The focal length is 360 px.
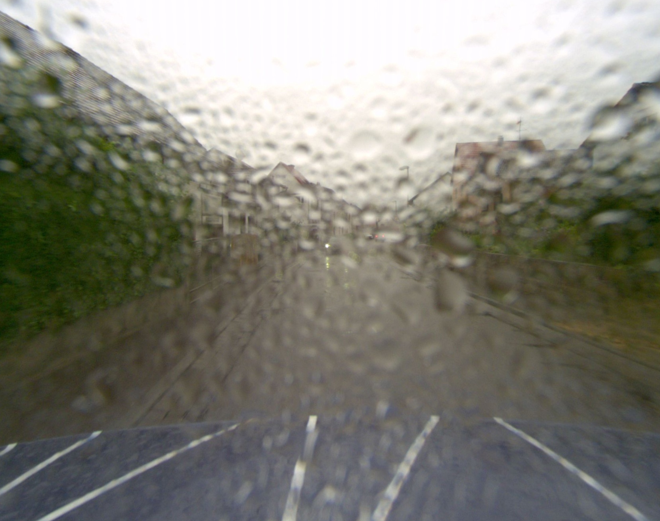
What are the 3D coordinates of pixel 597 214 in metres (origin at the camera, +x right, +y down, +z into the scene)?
(5.20, -0.90, 7.23)

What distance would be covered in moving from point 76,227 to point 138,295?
1801 millimetres

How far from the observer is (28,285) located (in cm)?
341

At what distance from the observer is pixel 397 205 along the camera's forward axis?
5216cm

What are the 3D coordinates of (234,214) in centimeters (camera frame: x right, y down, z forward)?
(-581, -281, 2136)

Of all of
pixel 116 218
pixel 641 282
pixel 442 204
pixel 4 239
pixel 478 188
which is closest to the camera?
pixel 4 239

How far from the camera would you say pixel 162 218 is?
604 cm

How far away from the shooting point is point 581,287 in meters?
7.57

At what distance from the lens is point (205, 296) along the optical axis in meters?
8.92

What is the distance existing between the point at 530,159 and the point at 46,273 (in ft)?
112

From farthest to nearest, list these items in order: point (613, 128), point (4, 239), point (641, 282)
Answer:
point (613, 128)
point (641, 282)
point (4, 239)

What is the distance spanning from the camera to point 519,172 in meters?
28.3

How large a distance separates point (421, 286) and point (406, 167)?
50.8 ft

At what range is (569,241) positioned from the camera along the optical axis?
10.1 metres

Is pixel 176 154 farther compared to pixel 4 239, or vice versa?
pixel 176 154

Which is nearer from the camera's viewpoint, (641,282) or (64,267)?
(64,267)

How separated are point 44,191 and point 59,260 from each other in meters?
0.96

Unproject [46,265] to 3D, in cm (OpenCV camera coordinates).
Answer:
(-293, 5, 360)

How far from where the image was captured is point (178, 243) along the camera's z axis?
674 cm

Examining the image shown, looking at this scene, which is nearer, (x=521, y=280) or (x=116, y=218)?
(x=116, y=218)

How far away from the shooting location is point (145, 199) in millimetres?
6362

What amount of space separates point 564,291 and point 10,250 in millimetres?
9343

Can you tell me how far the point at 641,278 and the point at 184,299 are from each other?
27.8 feet
